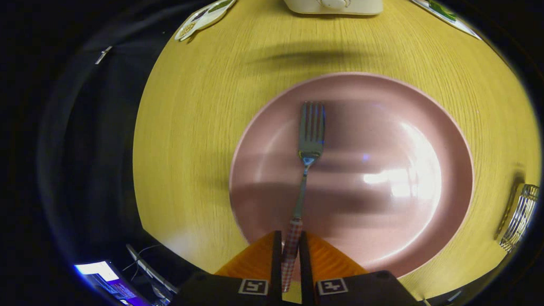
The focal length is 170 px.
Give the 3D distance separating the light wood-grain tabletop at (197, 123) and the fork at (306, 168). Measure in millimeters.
Roughly 166 millimeters in a straight line.
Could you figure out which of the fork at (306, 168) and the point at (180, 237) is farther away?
The farther one is the point at (180, 237).
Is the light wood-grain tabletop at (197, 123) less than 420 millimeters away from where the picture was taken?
Yes
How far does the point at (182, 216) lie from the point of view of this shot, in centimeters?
Its depth is about 23.5 centimeters.
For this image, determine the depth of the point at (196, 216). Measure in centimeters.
Depth: 22.1 centimeters.
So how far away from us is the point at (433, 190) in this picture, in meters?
Somewhere near 0.096 meters.
